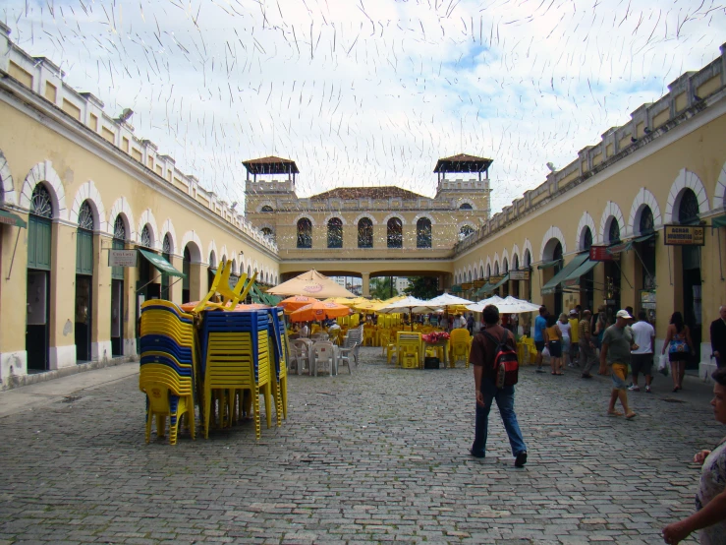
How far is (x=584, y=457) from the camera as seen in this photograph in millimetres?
5949

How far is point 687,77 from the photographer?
1209cm

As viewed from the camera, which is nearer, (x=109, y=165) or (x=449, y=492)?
(x=449, y=492)

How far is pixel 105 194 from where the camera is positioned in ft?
47.8

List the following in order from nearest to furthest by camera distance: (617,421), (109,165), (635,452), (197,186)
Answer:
(635,452)
(617,421)
(109,165)
(197,186)

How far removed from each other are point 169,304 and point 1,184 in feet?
20.6

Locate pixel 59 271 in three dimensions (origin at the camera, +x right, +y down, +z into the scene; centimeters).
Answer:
(-644, -3, 1232)

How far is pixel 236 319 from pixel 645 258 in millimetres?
11772

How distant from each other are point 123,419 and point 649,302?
1196cm

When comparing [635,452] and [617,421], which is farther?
[617,421]

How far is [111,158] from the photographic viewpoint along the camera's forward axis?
585 inches

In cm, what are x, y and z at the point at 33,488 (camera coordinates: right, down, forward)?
(-280, 183, 494)

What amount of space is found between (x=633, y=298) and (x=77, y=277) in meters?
13.6

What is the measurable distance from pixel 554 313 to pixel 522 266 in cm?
370

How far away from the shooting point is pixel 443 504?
4.62m

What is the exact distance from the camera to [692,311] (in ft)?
41.5

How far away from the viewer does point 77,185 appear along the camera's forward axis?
1311 centimetres

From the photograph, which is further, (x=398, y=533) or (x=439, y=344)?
(x=439, y=344)

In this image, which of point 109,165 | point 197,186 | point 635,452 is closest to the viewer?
point 635,452

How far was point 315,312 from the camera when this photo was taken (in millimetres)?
14523

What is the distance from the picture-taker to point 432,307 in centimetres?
1800

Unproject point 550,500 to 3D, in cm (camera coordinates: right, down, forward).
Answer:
(152, 184, 470)

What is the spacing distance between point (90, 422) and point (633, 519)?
6.53 meters
